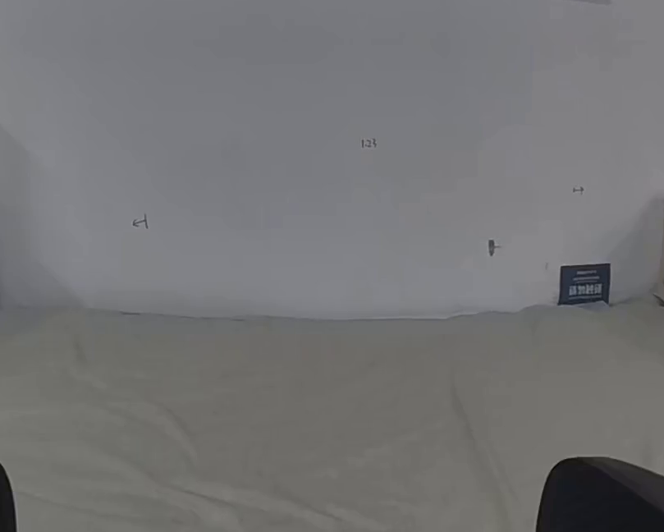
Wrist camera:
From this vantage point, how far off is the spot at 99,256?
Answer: 125.7 cm
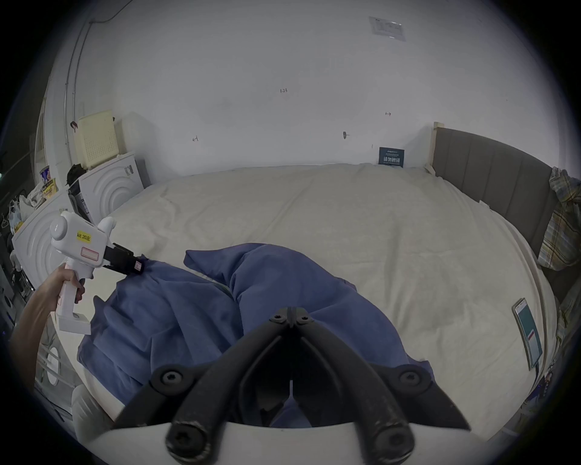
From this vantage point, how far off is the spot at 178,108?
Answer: 82.6 cm
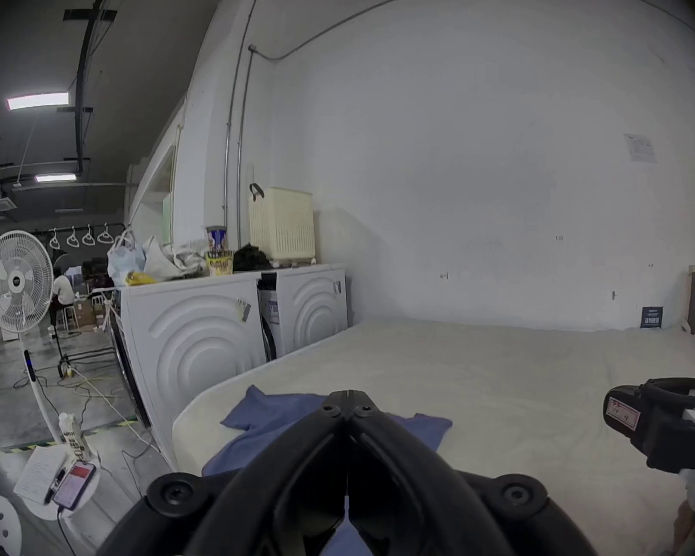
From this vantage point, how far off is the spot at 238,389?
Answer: 63.7 cm
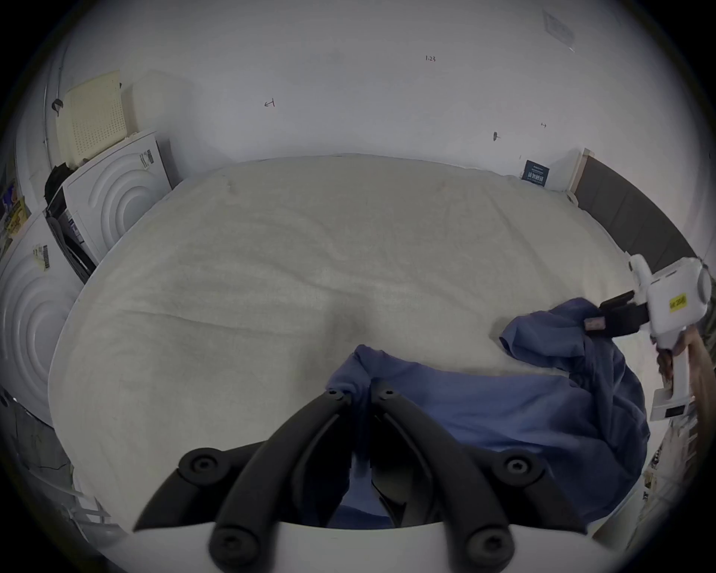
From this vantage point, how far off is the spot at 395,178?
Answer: 53.6 cm
